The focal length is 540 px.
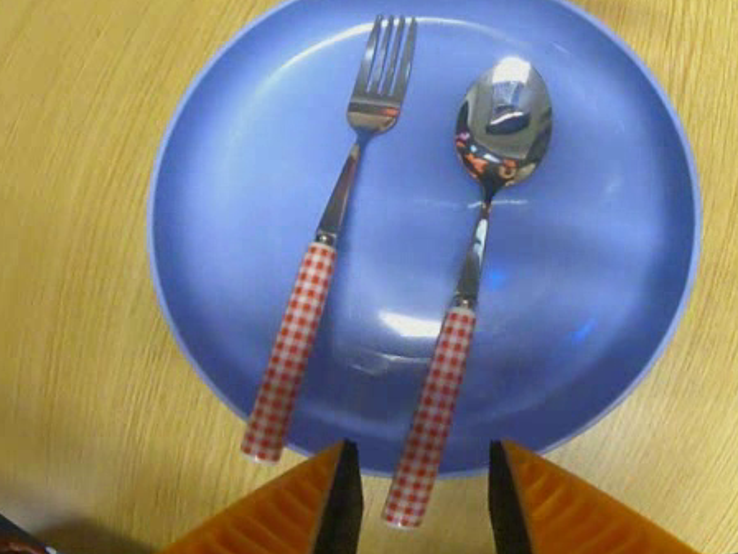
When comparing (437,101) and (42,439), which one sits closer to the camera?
(437,101)

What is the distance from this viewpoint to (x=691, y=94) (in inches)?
7.61

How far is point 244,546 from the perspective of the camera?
9.7 cm

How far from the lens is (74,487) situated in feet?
0.823

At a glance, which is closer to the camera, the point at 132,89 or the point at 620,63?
the point at 620,63

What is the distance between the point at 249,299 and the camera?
21.6 centimetres

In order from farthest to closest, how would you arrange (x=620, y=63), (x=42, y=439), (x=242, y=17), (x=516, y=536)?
(x=42, y=439) > (x=242, y=17) > (x=620, y=63) > (x=516, y=536)

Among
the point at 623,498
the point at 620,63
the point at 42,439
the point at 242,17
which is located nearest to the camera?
the point at 620,63

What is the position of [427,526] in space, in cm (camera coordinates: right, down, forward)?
(2.3, 12.8, 21.7)

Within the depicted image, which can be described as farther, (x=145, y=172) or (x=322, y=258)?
(x=145, y=172)

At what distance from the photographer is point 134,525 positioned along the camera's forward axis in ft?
0.802

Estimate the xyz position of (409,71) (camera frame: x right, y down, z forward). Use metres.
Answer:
(0.015, -0.095, 0.204)

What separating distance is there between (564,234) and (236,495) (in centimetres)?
19.8

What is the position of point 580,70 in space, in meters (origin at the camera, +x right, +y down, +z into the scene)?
(0.082, -0.093, 0.187)

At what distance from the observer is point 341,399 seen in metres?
0.207

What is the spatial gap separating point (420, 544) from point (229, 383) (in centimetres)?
12.1

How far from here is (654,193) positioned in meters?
0.181

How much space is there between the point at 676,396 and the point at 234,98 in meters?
0.235

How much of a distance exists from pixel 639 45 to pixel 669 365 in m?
0.162

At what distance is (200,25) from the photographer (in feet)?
0.754

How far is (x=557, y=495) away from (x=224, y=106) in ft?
0.646

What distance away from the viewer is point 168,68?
23.2 cm

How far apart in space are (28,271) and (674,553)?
0.299m
